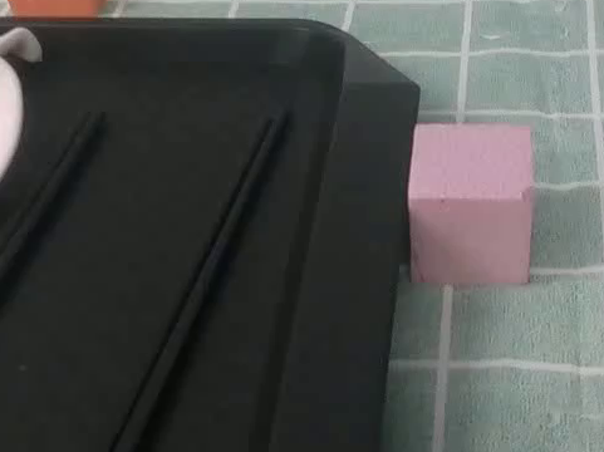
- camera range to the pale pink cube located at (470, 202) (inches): 12
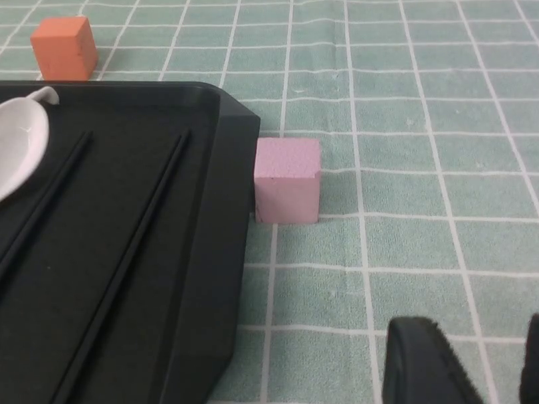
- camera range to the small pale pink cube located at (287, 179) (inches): 12
